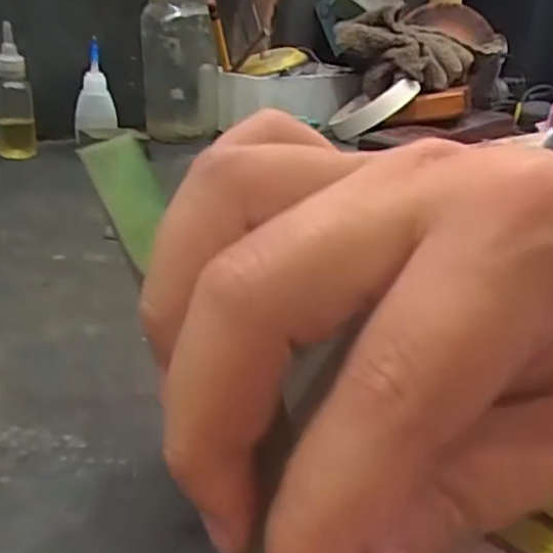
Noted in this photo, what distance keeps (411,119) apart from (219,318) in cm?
55.8

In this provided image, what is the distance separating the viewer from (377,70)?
2.080ft

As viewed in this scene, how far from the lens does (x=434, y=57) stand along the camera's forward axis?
635 millimetres

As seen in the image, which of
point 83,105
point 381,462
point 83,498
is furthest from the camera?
point 83,105

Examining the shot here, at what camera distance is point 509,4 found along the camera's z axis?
3.119 feet

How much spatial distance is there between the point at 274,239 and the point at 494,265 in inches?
1.42

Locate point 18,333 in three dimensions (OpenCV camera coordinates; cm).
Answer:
(-10.2, 2.3, 26.7)

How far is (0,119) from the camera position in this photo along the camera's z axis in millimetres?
525

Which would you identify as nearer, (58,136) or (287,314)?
(287,314)

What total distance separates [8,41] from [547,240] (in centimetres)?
49.6

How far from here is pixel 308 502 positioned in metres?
0.103

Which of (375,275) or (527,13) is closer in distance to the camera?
(375,275)

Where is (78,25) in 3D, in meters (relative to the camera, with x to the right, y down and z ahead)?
(-0.170, -0.216, 0.577)

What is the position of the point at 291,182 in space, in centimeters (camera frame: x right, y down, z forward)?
(0.3, -1.8, 12.7)

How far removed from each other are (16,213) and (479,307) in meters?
0.354

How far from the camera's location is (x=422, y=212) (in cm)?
11.8

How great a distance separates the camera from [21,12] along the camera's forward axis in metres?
0.528

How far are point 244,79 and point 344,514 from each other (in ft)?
1.856

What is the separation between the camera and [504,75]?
0.854 m

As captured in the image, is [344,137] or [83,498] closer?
[83,498]

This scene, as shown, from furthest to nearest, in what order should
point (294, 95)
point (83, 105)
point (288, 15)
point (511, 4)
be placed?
point (511, 4)
point (288, 15)
point (294, 95)
point (83, 105)

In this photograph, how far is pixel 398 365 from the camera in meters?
0.104
